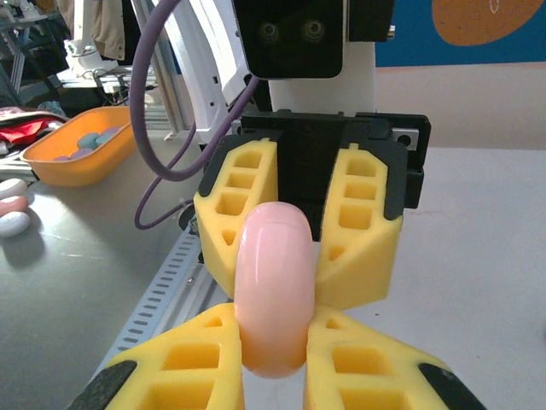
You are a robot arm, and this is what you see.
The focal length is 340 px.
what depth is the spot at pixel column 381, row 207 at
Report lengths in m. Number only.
0.111
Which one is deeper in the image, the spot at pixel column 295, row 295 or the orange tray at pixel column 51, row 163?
orange tray at pixel column 51, row 163
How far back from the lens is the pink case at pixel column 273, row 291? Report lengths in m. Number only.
0.073
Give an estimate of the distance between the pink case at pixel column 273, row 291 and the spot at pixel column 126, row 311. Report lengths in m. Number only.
0.393
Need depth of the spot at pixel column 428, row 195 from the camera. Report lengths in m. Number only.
0.514
